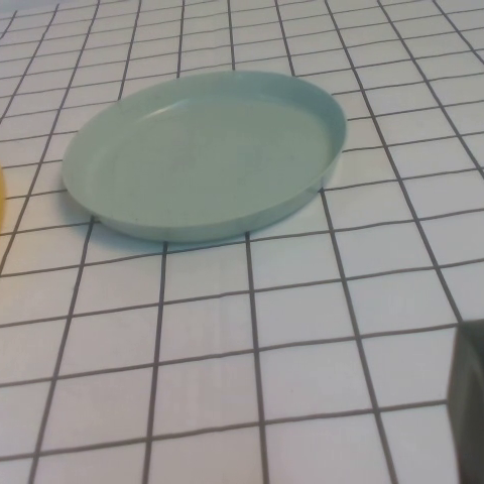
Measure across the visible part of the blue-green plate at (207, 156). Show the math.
True span ≈ 18.2 cm
Edges: (64, 177), (344, 137)
Span in the image = √((344 - 64)² + (177 - 137)²) = 283 px
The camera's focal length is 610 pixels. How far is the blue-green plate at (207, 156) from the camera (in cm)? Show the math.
Distance = focal length × true span / span in the image = 610 × 18.2 / 283 = 39.2 cm
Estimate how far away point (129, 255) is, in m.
0.36
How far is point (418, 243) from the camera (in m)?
0.34
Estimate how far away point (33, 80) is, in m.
0.56
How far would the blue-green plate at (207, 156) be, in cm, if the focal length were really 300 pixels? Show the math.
Distance = focal length × true span / span in the image = 300 × 18.2 / 283 = 19.3 cm
